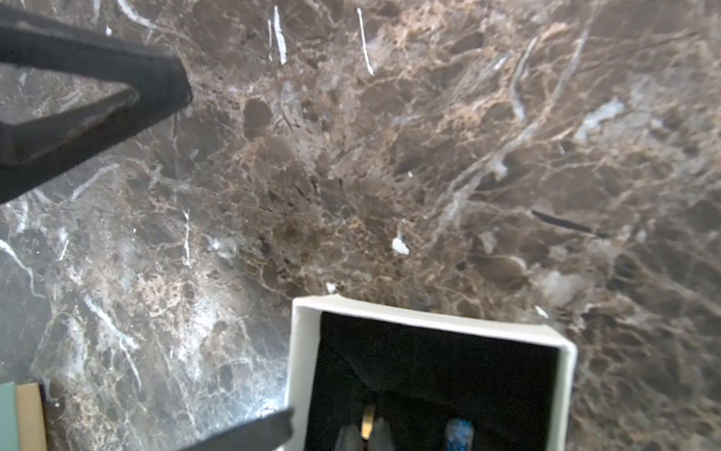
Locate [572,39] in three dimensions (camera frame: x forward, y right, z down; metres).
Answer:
(0.111, 0.068, -0.055)

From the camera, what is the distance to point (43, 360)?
0.189 metres

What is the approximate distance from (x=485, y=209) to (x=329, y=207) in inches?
2.31

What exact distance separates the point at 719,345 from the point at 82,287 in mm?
268

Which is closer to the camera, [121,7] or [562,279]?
[562,279]

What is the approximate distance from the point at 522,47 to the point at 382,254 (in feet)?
0.265

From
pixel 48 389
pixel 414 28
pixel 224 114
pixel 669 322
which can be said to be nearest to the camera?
pixel 669 322

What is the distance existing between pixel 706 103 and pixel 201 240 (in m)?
0.186

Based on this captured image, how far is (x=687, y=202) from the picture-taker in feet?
0.308

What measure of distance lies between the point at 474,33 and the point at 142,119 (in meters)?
0.116

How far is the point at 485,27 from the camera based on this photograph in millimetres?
122

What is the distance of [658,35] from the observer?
10.3 centimetres

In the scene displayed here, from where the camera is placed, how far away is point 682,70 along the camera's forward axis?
9.9cm

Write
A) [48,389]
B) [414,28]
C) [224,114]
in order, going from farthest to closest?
[48,389], [224,114], [414,28]

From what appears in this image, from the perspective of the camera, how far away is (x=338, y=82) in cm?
14.1

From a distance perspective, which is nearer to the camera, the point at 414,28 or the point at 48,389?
the point at 414,28

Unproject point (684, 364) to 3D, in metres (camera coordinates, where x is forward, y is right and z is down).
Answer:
(0.089, 0.089, 0.036)

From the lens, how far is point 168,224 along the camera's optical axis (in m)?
0.166

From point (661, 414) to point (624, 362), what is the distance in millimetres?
15

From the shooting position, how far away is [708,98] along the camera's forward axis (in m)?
0.096

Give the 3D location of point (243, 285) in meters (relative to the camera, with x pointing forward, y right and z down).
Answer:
(0.145, -0.051, 0.025)

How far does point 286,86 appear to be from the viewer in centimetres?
15.0
